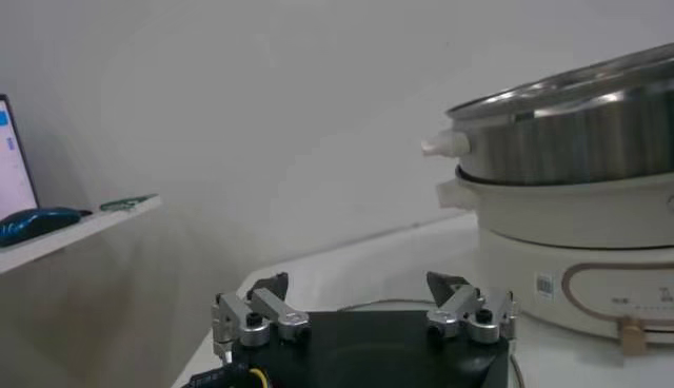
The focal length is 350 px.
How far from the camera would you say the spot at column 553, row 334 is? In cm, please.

31.7cm

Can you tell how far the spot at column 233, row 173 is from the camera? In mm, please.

711mm

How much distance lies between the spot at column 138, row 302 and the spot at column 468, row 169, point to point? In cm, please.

78.1cm

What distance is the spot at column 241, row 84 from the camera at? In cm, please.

67.3cm

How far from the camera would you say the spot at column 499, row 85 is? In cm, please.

63.4cm

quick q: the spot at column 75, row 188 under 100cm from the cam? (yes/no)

yes

